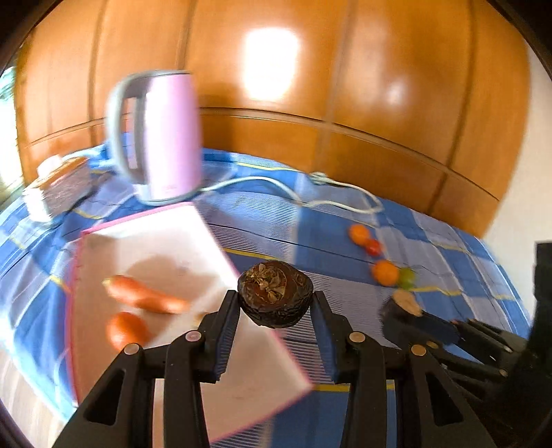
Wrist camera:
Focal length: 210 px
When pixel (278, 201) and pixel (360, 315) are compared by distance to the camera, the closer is pixel (360, 315).
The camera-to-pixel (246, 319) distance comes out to 199 mm.
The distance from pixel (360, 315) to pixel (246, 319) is 133 mm.
